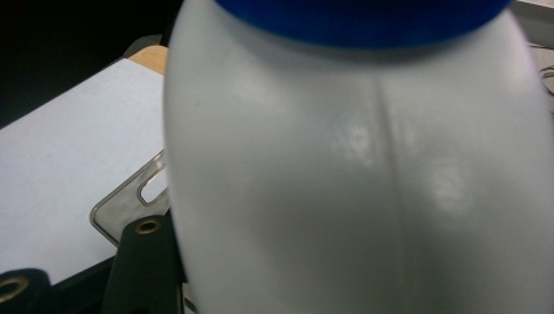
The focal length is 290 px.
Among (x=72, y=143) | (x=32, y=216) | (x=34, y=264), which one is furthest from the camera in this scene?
(x=72, y=143)

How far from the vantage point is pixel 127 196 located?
22.1 cm

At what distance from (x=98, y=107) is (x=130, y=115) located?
0.159 feet

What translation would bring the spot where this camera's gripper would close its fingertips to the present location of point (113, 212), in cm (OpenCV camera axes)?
(-13.0, 3.5, 9.8)

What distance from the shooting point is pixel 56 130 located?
350 mm

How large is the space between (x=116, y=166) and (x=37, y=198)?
3.13 inches

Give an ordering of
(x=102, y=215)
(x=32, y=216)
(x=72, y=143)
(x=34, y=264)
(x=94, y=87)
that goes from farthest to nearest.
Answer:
(x=94, y=87) → (x=72, y=143) → (x=32, y=216) → (x=34, y=264) → (x=102, y=215)

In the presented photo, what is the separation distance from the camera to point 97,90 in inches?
15.58

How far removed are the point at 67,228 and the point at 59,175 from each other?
0.231ft

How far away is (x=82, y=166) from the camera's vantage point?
31.6 cm

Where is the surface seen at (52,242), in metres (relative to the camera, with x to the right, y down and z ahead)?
(-0.209, 0.080, 0.263)

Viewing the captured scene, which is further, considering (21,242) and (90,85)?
(90,85)

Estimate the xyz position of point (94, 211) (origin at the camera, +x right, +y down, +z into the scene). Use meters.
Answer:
(-0.128, 0.039, 0.199)

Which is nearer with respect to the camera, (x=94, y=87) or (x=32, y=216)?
(x=32, y=216)

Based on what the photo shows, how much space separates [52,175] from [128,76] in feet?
0.58

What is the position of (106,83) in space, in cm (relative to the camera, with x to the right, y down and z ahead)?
(-24.5, -10.6, 40.6)

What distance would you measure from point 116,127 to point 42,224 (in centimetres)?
13.3

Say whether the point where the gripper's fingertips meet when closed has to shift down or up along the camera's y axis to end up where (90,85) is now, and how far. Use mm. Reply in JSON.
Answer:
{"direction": "up", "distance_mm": 108}

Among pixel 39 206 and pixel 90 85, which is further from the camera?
pixel 90 85

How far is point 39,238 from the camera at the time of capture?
0.27 metres

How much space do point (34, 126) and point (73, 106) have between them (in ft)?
0.16

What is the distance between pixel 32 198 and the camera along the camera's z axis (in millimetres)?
291

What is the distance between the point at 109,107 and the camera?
1.232 feet

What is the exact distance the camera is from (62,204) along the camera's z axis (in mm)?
287

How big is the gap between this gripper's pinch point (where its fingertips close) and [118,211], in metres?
0.17

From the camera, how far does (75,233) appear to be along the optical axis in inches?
10.57
